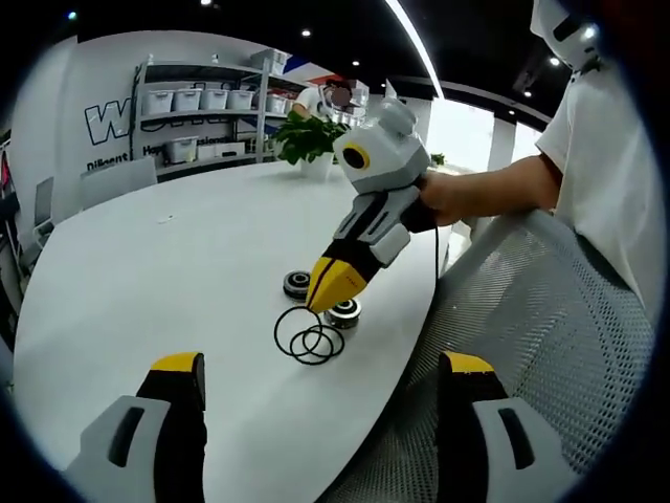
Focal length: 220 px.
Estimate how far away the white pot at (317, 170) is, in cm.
95.3
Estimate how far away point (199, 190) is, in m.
0.682
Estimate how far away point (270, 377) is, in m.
0.174
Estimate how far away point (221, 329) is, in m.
0.211
